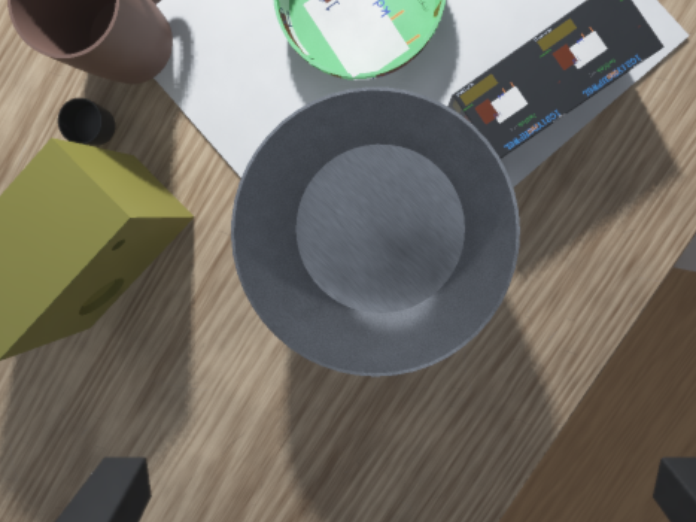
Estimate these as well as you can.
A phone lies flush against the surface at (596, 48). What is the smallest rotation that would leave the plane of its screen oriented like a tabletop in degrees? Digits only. 0
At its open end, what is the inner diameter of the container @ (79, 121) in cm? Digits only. 3.1
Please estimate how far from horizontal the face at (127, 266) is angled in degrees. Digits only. 90
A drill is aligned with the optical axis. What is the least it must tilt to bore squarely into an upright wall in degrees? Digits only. 82
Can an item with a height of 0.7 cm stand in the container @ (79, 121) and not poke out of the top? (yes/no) Yes.
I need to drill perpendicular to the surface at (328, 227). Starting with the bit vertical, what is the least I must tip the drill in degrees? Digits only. 0
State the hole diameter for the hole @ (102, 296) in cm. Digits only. 3.7
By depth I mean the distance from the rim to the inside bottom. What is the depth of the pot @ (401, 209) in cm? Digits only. 8.0
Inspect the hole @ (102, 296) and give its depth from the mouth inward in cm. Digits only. 0.6
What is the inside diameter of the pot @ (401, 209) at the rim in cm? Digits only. 15.9
